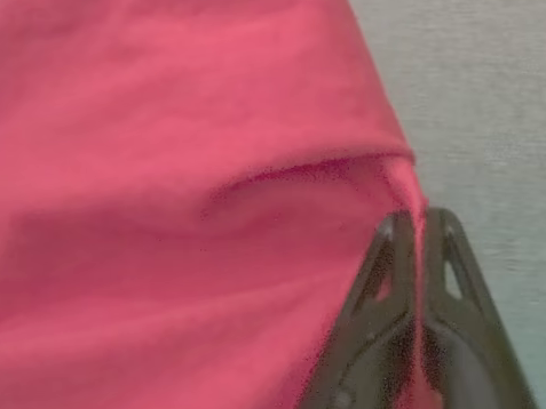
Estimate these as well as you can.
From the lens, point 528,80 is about 188 mm away.
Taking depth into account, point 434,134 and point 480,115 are 19 mm apart.
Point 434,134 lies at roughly 178 mm from the camera.
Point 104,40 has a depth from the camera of 183 mm.
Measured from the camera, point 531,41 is 198 mm away.
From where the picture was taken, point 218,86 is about 160 mm away.
